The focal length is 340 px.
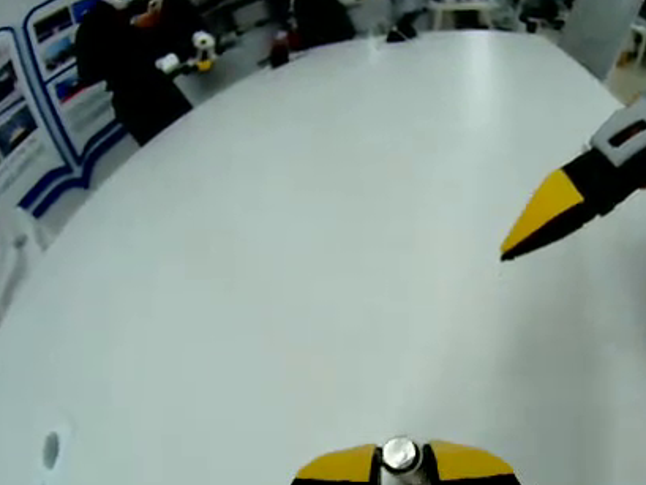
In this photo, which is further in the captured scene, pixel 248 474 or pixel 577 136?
pixel 577 136

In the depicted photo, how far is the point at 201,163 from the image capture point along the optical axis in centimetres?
54.6

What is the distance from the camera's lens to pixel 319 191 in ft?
1.128

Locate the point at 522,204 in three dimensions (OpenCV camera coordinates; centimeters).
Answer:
(16.5, -3.7, 24.5)

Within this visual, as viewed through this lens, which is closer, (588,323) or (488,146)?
(588,323)

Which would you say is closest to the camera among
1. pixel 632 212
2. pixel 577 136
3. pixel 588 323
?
pixel 588 323

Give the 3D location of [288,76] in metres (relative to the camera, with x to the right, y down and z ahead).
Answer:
(-0.129, -0.513, 0.949)

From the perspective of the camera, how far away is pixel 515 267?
0.201 metres

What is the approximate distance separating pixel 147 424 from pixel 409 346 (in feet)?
0.654

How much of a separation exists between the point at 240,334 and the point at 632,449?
26.1 centimetres

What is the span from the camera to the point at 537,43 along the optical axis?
817 millimetres

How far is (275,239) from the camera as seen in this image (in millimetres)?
304

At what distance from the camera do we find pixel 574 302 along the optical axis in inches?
6.50

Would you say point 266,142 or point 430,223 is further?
point 266,142

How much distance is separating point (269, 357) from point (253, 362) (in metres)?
0.012

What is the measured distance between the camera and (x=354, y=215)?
29.5 centimetres

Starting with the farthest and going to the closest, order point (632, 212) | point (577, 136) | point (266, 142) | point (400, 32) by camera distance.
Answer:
point (400, 32)
point (266, 142)
point (577, 136)
point (632, 212)

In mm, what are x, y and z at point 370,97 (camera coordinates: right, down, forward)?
(73, -261, 555)

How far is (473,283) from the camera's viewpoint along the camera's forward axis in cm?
20.3

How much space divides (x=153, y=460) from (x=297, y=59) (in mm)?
1409

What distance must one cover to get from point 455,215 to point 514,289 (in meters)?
0.088

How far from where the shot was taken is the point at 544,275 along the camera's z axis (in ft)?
0.618

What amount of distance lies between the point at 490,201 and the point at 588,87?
478mm
